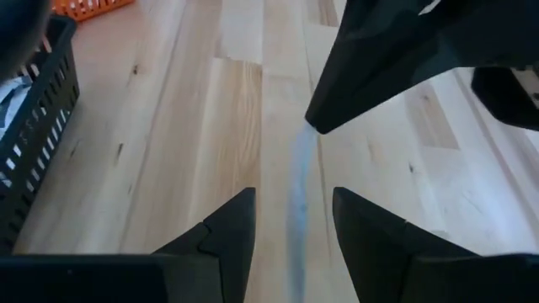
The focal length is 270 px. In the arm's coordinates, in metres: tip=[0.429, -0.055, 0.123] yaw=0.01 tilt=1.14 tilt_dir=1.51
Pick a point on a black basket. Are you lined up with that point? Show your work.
Black basket: pixel (32, 135)
Going straight down, the gripper lands at: (271, 271)
Offset right in the image: about -0.129 m
Offset up in the image: about 0.038 m
Image right, in the arm's axes = (cos(yaw), sin(yaw)) = (cos(0.01), sin(0.01)) = (1.000, 0.010)
Image up, in the arm's axes = (-sin(yaw), cos(yaw)) = (-0.010, 1.000)
Move = offset right * image right + offset up * image up = -0.129 * (1.000, 0.010) + 0.038 * (-0.010, 1.000) = (-0.129, 0.037) m
Target = tip + move = (0.429, -0.055) + (-0.129, 0.037) = (0.300, -0.018) m
Distance to move = sqrt((-0.129)^2 + 0.037^2) = 0.134 m
Lined up (within 0.02 m)? 0.134 >= 0.02, so no
